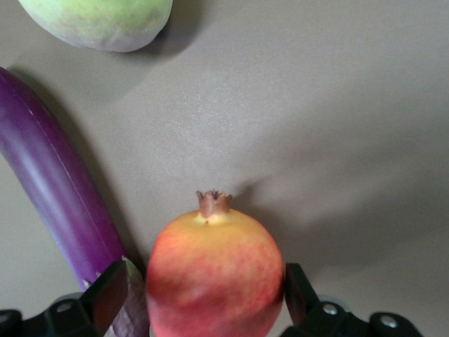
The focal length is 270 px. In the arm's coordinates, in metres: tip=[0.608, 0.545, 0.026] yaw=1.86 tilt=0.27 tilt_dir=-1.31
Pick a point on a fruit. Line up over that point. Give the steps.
Fruit: pixel (210, 277)
Where the gripper would land: (208, 268)
Offset right in the picture ~ 0.014 m
Offset up in the picture ~ 0.015 m, ignoring height (the point only appears below the landing spot because of the viewpoint)
Picture right, in the arm's axes = (cos(yaw), sin(yaw)) = (cos(1.86), sin(1.86)) = (-0.285, 0.958)
Picture up, in the arm's axes = (-sin(yaw), cos(yaw)) = (-0.958, -0.285)
Move = offset right * picture right + offset up * picture up = 0.014 * (-0.285, 0.958) + 0.015 * (-0.958, -0.285) = (-0.018, 0.009) m
Goal = tip + move = (0.608, 0.545) + (-0.018, 0.009) = (0.590, 0.554) m
Length of the move = sqrt((-0.018)**2 + 0.009**2) = 0.02012 m
Lined up to begin with (within 0.02 m)? 0.02012 >= 0.02, so no
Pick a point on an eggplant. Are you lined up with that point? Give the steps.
Eggplant: pixel (53, 189)
Where the gripper would land: (208, 268)
Offset right in the picture ~ -0.102 m
Offset up in the picture ~ 0.047 m
Picture right, in the arm's axes = (cos(yaw), sin(yaw)) = (cos(1.86), sin(1.86)) = (-0.285, 0.958)
Picture up, in the arm's axes = (-sin(yaw), cos(yaw)) = (-0.958, -0.285)
Move = offset right * picture right + offset up * picture up = -0.102 * (-0.285, 0.958) + 0.047 * (-0.958, -0.285) = (-0.016, -0.111) m
Goal = tip + move = (0.608, 0.545) + (-0.016, -0.111) = (0.592, 0.434) m
Length of the move = sqrt((-0.016)**2 + (-0.111)**2) = 0.112 m
Lined up (within 0.02 m)? 0.112 >= 0.02, so no
